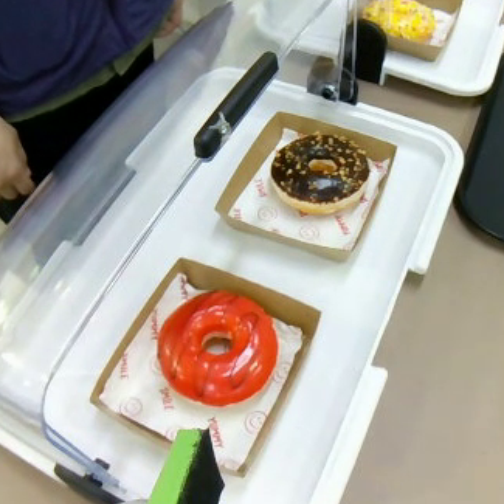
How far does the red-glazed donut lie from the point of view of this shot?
Estimated at 39.5 centimetres.

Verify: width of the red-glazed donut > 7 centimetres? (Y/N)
Y

